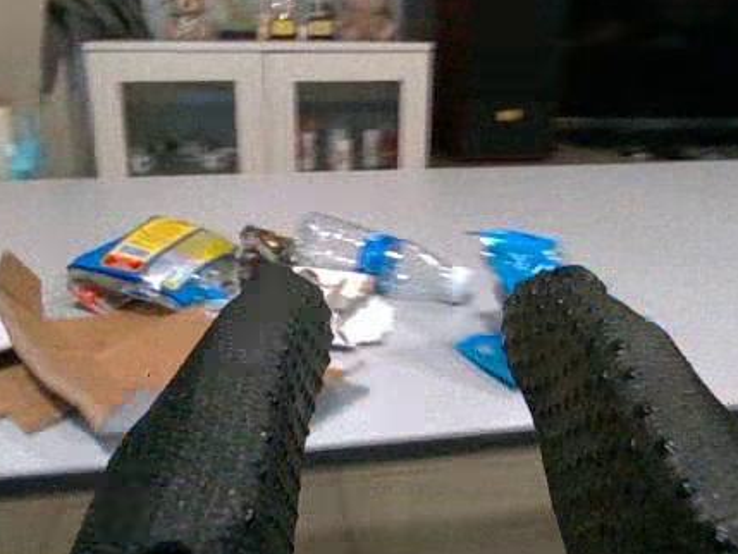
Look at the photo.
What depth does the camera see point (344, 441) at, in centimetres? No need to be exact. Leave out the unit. 36
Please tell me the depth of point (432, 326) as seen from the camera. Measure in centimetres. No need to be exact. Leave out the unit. 49
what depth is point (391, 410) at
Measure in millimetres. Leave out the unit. 395
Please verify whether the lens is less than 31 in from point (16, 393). yes
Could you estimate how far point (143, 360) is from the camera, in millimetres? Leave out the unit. 434
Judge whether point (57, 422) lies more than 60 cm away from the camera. no
